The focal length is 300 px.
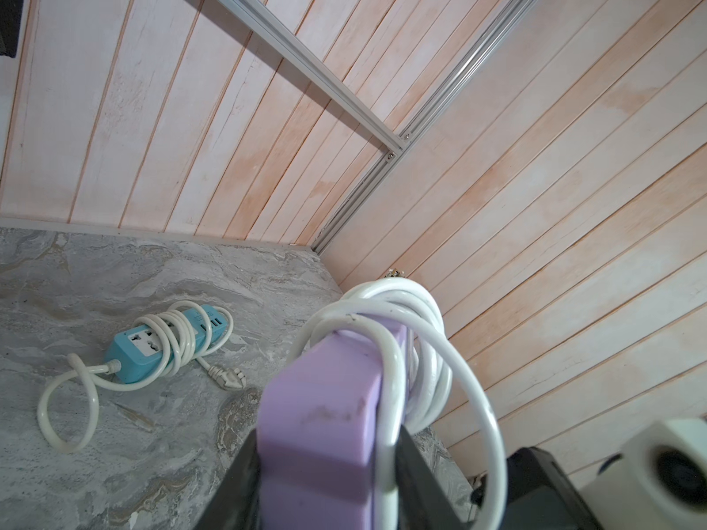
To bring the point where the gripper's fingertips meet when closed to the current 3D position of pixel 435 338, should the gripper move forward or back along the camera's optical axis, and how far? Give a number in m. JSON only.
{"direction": "forward", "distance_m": 0.031}

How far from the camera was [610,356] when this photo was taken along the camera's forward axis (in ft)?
2.103

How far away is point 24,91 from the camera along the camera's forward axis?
0.996ft

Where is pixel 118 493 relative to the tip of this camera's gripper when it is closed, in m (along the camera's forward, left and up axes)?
(0.176, 0.224, -0.158)

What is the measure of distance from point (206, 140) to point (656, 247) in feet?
2.788

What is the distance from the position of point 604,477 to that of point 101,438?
0.419m

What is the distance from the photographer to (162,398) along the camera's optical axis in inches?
13.84

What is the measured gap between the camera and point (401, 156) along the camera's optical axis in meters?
0.833

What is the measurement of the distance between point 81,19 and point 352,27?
38.2cm

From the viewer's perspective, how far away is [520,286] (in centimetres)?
72.0

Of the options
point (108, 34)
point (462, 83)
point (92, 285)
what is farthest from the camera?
point (462, 83)

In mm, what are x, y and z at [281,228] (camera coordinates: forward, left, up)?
(787, 197, 90)

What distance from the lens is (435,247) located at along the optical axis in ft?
2.646

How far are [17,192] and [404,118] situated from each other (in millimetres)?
756

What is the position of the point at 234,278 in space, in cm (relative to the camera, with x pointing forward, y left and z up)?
(57.8, 23.9, -2.5)

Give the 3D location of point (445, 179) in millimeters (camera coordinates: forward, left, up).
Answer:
(789, -234, 204)

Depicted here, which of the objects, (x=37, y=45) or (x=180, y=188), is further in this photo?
(x=180, y=188)

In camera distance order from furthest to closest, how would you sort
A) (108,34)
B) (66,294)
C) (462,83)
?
(462,83)
(66,294)
(108,34)

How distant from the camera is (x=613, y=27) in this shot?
64.0cm

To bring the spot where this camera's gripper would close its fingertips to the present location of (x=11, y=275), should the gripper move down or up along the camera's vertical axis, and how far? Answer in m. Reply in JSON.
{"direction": "up", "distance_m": 0.041}

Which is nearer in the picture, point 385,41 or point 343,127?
point 385,41

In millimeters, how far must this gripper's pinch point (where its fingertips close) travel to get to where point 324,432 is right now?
22

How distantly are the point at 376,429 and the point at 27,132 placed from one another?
1.641 feet

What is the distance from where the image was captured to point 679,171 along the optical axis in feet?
1.969

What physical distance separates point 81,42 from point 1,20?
15.7 centimetres

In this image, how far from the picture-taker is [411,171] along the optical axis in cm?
82.6

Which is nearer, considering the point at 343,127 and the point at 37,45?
the point at 37,45
